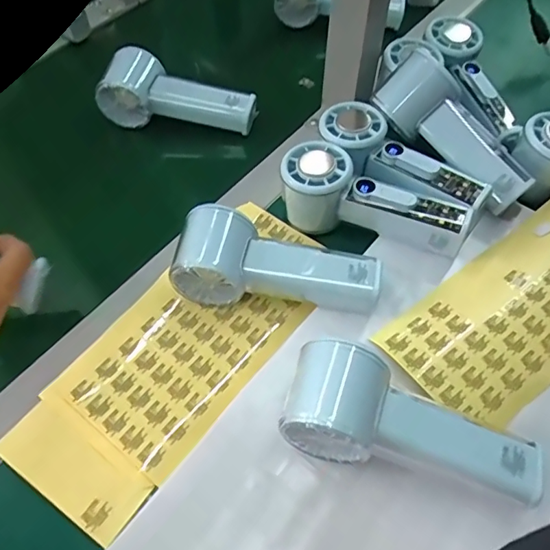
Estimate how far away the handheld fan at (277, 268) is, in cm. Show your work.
Opposite edges: (178, 243), (373, 309)
Real size ≈ 15.5 cm
Size in the image = √((373 - 178)² + (309 - 243)²) = 206 px
Focal length ≈ 500 px
Depth = focal length × real size / size in the image = 500 × 15.5 / 206 = 37.6 cm
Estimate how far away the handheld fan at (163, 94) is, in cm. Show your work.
Opposite edges: (103, 76), (247, 135)
Real size ≈ 15.4 cm
Size in the image = √((247 - 103)² + (135 - 76)²) = 156 px
Depth = focal length × real size / size in the image = 500 × 15.4 / 156 = 49.4 cm
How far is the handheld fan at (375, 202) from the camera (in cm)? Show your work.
Opposite edges: (280, 164), (459, 249)
Real size ≈ 16.3 cm
Size in the image = √((459 - 280)² + (249 - 164)²) = 198 px
Depth = focal length × real size / size in the image = 500 × 16.3 / 198 = 41.2 cm
